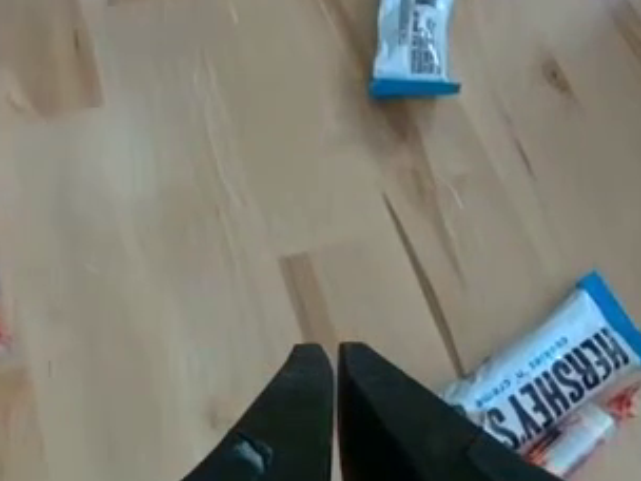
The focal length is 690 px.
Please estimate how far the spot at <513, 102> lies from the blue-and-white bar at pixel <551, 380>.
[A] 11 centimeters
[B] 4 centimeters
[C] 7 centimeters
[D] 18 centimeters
[A]
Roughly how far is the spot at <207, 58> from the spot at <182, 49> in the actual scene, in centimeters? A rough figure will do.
1 centimeter
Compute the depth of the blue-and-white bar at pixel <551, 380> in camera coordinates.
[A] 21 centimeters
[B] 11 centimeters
[A]
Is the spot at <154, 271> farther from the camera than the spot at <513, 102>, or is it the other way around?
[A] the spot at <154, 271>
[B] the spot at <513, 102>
[B]
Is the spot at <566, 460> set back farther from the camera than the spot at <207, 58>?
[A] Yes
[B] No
[B]
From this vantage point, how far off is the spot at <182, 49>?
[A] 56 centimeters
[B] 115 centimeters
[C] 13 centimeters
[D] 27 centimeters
[D]
